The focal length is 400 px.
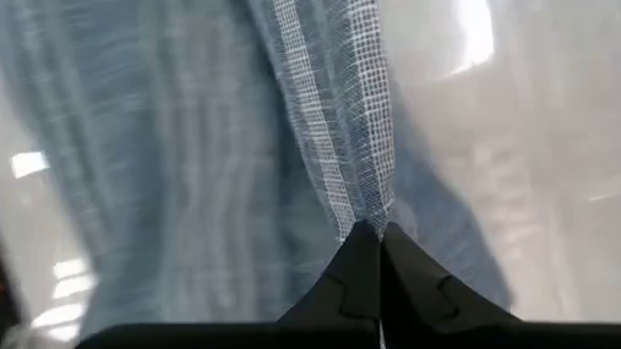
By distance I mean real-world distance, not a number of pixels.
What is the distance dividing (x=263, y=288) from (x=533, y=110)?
0.22m

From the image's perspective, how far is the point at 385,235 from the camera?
0.09m

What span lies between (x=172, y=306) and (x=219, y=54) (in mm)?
194

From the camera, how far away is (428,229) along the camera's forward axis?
0.27 meters

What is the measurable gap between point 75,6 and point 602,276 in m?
0.41

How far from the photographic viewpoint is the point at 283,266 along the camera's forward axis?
29.6 centimetres

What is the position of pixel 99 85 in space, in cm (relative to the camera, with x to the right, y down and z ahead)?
(-15.4, -6.5, 29.9)

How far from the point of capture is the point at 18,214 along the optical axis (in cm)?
33.4

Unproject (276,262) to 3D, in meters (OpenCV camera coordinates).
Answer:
(-0.025, 0.065, 0.296)

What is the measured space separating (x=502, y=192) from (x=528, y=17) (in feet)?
0.36

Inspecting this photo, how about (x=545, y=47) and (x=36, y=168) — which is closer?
(x=545, y=47)

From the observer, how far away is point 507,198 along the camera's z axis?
0.838ft

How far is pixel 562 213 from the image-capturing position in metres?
0.25

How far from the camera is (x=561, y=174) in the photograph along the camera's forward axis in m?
0.25

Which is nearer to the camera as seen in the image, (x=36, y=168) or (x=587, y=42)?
(x=587, y=42)

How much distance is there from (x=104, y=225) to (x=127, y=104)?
0.319 feet

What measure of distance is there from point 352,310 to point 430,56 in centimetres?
22.4

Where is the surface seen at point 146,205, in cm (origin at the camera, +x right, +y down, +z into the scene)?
(-12.4, 2.3, 30.9)

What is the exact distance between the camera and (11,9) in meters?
0.30

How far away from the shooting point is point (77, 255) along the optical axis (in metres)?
0.33

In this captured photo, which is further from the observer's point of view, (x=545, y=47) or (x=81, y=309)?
(x=81, y=309)
